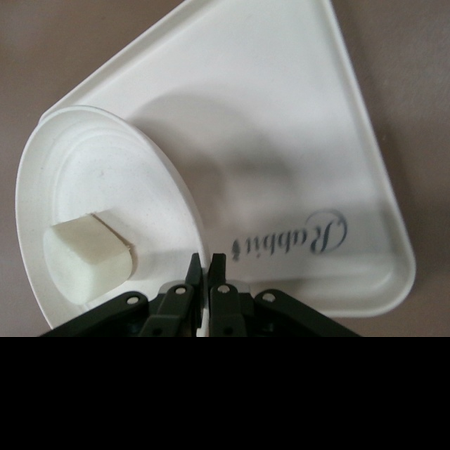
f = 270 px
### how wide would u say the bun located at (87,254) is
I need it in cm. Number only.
5.6

